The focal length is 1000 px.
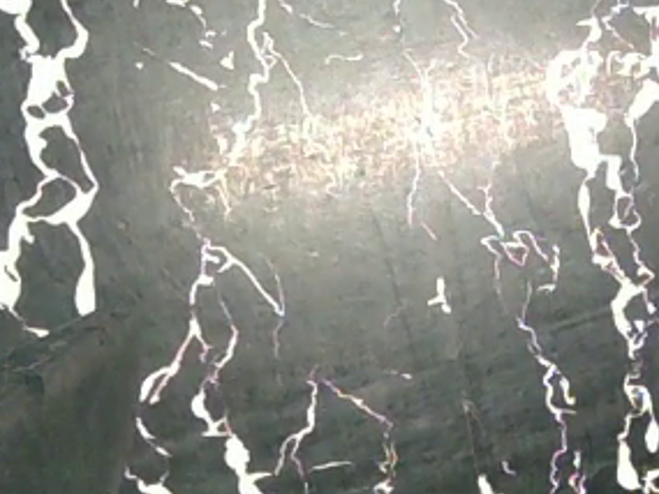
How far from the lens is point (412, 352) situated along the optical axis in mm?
400

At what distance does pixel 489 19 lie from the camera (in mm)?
362

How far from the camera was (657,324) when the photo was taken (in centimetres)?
41.8

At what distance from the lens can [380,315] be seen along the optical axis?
15.44 inches

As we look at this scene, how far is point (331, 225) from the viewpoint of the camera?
376 millimetres

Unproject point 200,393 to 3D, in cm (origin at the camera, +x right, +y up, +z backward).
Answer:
(-4.7, -5.5, -38.8)

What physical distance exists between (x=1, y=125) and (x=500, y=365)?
8.28 inches

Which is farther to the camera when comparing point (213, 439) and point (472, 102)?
point (213, 439)

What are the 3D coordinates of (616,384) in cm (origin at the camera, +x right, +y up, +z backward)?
(12.5, -6.0, -42.4)

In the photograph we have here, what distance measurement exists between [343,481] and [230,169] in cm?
13.9

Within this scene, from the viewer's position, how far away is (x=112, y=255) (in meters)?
0.36

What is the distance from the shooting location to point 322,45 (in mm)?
354

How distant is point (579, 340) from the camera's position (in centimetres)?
41.3

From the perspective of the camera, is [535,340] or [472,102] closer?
[472,102]

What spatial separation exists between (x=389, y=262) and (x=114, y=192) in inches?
4.11

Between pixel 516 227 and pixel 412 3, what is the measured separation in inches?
3.87

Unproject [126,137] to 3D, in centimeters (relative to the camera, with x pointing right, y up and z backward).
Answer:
(-6.8, 3.8, -35.3)

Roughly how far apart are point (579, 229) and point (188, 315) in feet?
0.51

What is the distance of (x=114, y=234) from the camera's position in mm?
362

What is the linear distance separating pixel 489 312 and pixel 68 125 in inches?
6.87
